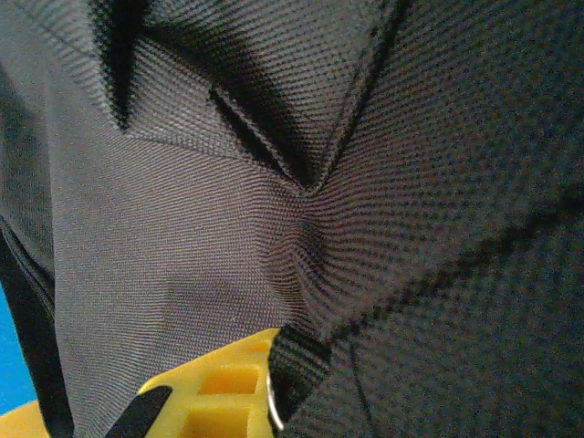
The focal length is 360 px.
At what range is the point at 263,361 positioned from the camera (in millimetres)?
72

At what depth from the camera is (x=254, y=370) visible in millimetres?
71

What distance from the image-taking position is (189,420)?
57 mm

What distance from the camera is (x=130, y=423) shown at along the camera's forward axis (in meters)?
0.054

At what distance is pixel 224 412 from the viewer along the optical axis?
2.32 inches
